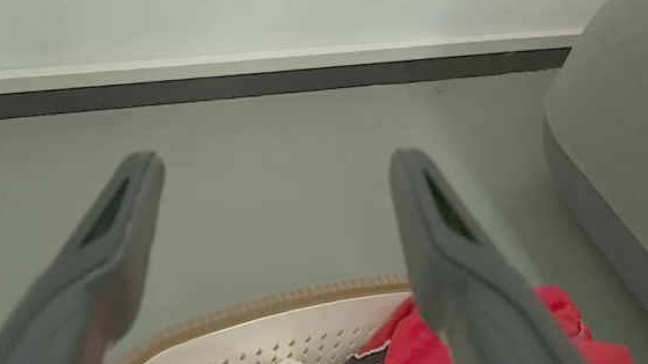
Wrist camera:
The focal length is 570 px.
Quick one: depth of the basket at (239,347)? Round it.
The depth of the basket at (239,347) is 40 cm.
Find the distance between pixel (260,325) and the camera. Round it.
In camera coordinates, pixel (260,325) has a depth of 40 cm.
What's the camera's distance to pixel (372,246)? Round it.
The depth of pixel (372,246) is 62 cm.
Quick one: depth of pixel (490,361)? Round it.
Pixel (490,361) is at a depth of 7 cm.
